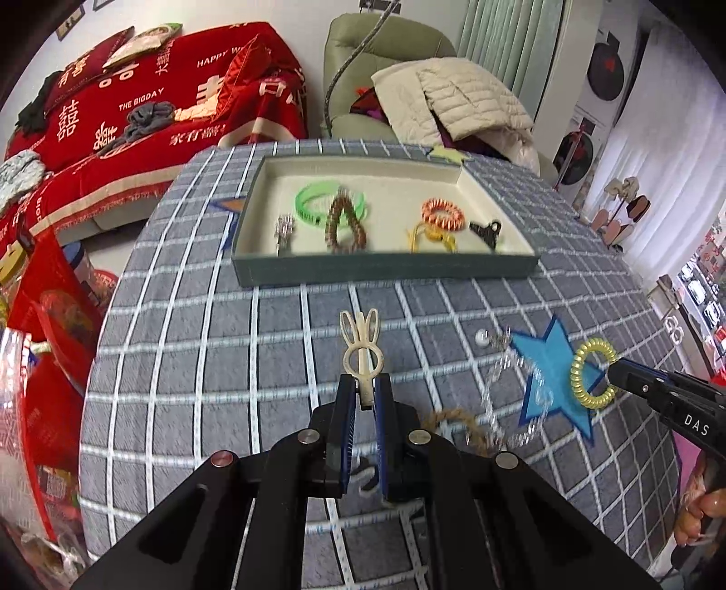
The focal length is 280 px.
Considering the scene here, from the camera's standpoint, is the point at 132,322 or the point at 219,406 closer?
the point at 219,406

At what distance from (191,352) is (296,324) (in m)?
0.084

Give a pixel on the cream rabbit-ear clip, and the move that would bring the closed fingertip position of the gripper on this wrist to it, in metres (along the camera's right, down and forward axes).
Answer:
(361,349), offset (-0.002, -0.015, 0.009)

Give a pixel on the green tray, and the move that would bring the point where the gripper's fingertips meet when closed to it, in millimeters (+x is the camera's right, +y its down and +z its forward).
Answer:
(386, 273), offset (17, -66, 100)

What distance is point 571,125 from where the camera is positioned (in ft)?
3.712

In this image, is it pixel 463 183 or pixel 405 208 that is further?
pixel 463 183

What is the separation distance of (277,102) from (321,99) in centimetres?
81.3

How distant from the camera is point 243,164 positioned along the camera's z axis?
36.3 centimetres

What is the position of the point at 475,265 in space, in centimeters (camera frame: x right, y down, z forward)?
(10.0, -4.1, 24.0)

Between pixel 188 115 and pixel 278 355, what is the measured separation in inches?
55.61

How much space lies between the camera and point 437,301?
234mm

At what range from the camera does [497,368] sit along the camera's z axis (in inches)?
7.81

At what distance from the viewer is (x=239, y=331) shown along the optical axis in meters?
0.192

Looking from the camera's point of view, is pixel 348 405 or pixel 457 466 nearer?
pixel 457 466

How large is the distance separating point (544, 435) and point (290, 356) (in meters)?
0.198

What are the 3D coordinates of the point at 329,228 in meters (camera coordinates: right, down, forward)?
(-0.032, -0.072, 0.238)

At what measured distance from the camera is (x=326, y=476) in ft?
0.222

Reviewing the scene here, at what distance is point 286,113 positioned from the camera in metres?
0.737

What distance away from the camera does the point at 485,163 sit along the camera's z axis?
49.9cm
